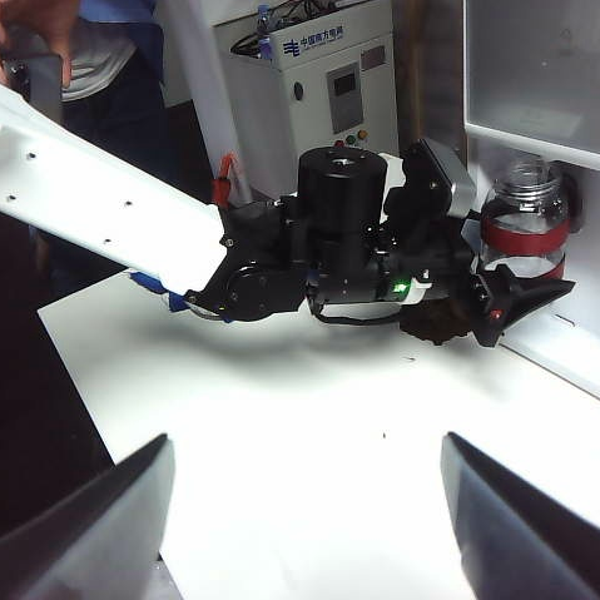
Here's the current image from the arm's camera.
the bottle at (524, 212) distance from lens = 427 mm
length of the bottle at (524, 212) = 91 mm
